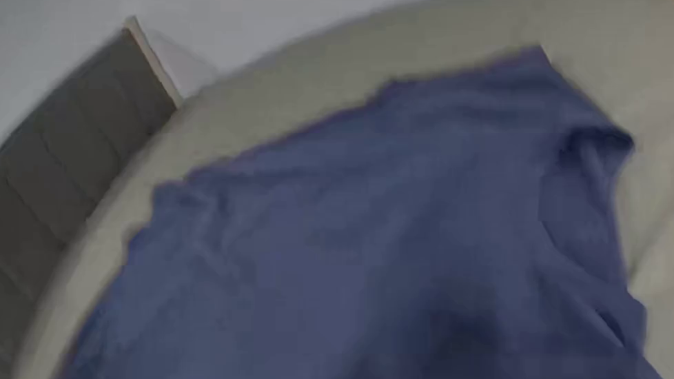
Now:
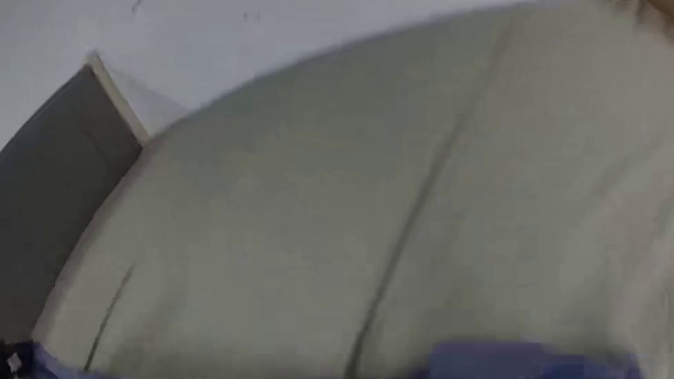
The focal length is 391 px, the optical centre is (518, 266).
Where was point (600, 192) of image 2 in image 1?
[622, 97]
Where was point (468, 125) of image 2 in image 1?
[506, 57]
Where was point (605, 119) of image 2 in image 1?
[625, 51]
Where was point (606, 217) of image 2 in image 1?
[628, 113]
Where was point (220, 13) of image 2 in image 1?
out of view
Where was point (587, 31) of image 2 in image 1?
out of view
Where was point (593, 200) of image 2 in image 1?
[616, 102]
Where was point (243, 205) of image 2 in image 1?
[296, 127]
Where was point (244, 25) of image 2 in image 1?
out of view
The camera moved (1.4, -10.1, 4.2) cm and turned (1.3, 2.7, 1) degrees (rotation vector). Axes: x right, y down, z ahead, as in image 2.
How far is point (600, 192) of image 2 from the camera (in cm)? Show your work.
Match in image 1: (622, 97)
Lens distortion: too large to triangulate
Depth ~ 33.6 cm
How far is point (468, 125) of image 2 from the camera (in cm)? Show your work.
Match in image 1: (506, 57)
Lens distortion: too large to triangulate
Depth ~ 43.2 cm
